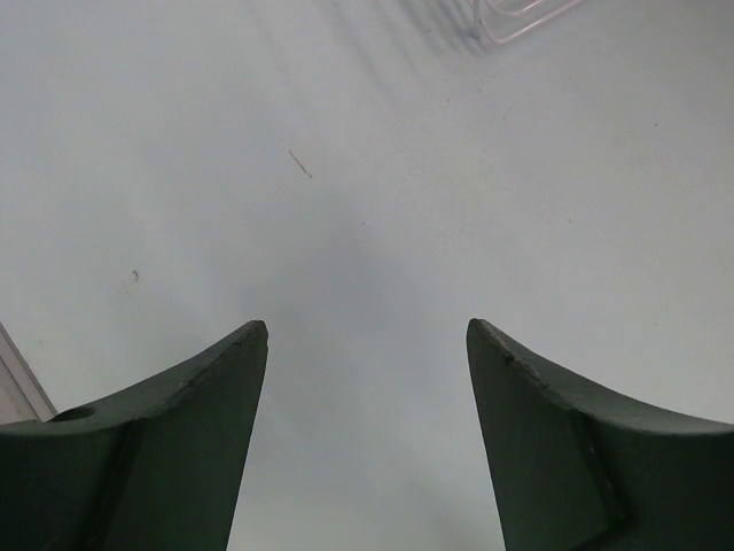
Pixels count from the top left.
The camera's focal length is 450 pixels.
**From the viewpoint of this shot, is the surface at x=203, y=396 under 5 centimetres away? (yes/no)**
No

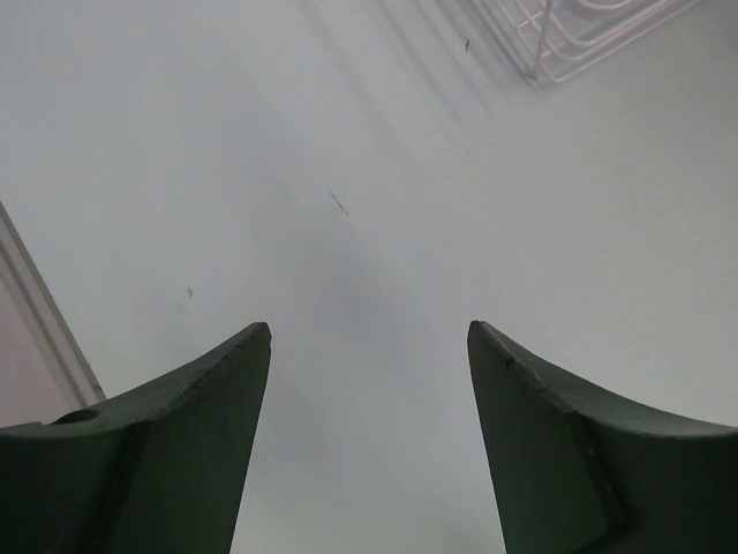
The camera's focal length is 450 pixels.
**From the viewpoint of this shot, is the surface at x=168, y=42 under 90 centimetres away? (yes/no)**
Yes

